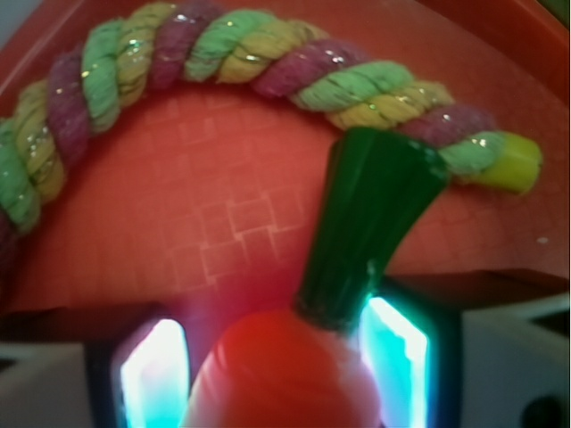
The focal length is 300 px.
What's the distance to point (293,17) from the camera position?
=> 7.7 centimeters
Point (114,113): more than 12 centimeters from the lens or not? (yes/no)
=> No
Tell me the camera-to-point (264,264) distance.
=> 6.7 centimeters
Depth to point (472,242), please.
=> 7.0 centimeters
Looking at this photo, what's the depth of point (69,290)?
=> 6.4 centimeters
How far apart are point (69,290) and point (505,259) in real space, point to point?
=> 10.5 centimeters
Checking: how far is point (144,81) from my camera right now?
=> 6.6 centimeters
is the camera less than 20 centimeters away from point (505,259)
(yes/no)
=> Yes
